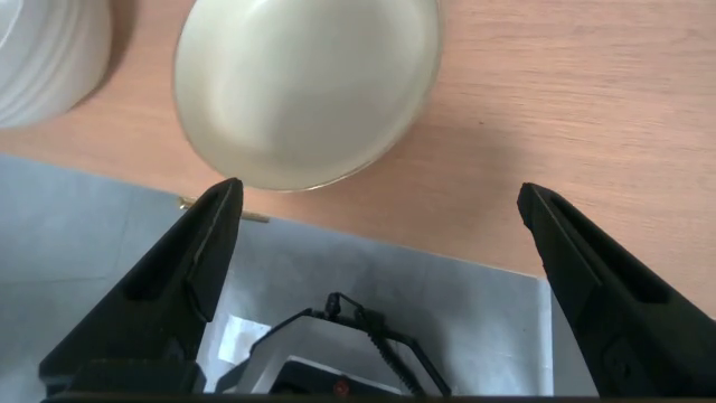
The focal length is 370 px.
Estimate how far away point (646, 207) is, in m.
0.16
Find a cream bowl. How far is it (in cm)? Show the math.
Location: (304, 83)
Opposite edges: (175, 95), (425, 95)
Size in pixels = 425 - 175 = 250 px
Actual size ≈ 14.1 cm
Depth = focal length · actual size / size in pixels = 370 · 14.1 / 250 = 20.9 cm
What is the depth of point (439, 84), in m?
0.19
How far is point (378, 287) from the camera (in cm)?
93.6
